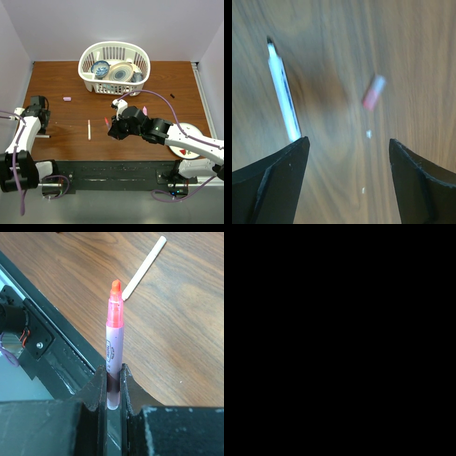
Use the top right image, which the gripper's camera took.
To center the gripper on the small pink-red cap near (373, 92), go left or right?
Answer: Right.
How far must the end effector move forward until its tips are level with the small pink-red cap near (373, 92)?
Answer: About 8.3 cm.
